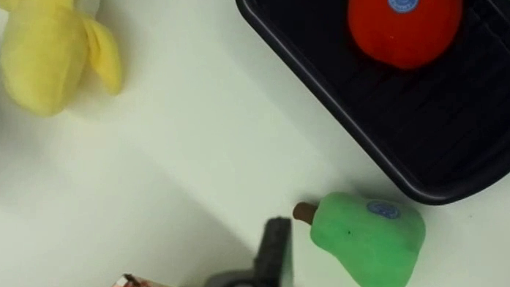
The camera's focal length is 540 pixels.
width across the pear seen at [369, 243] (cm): 8.1
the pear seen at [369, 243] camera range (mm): 365
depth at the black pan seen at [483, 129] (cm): 41.9
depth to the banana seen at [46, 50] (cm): 36.1
